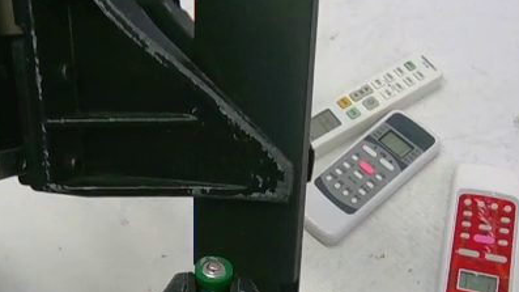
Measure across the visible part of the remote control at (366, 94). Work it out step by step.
Real size ≈ 3.8 cm
Opposite edges: (359, 82), (380, 117)
Size in the image = √((380 - 359)² + (117 - 82)²) = 41 px
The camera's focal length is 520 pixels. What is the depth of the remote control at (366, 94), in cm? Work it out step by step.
Depth = focal length × real size / size in the image = 520 × 3.8 / 41 = 48.2 cm
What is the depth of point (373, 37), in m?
0.505
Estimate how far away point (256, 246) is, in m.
0.173
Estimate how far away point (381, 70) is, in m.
0.487
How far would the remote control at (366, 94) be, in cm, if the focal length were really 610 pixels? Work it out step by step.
Depth = focal length × real size / size in the image = 610 × 3.8 / 41 = 56.5 cm
